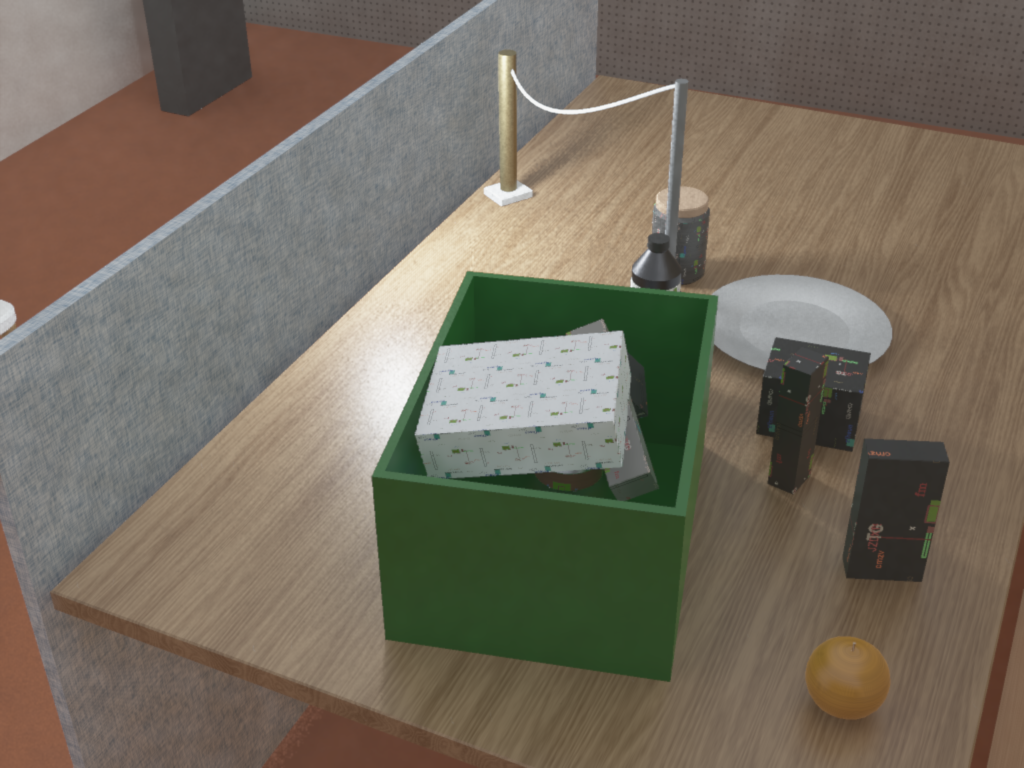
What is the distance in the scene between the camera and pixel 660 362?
5.234ft

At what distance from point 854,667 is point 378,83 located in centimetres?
106.9

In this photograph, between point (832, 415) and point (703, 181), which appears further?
point (703, 181)

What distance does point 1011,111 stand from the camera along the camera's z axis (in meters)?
3.905

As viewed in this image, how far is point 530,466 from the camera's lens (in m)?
1.342

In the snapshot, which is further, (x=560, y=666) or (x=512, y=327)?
(x=512, y=327)

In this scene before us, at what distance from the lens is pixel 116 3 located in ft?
13.683

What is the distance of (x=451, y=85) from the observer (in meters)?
2.097

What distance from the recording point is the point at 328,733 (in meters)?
2.110

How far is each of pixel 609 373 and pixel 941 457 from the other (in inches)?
13.99

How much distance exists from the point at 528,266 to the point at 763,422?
0.522 m

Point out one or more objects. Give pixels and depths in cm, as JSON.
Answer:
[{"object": "plate", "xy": [796, 317], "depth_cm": 190.6}]

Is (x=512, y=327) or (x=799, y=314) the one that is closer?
(x=512, y=327)

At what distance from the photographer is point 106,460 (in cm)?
151.4

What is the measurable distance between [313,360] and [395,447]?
1.819 ft

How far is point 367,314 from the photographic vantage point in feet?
6.319

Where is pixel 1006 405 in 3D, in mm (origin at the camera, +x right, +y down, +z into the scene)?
(646, 28, 1733)

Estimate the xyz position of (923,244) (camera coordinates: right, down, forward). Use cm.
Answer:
(64.8, -22.0, 208.9)
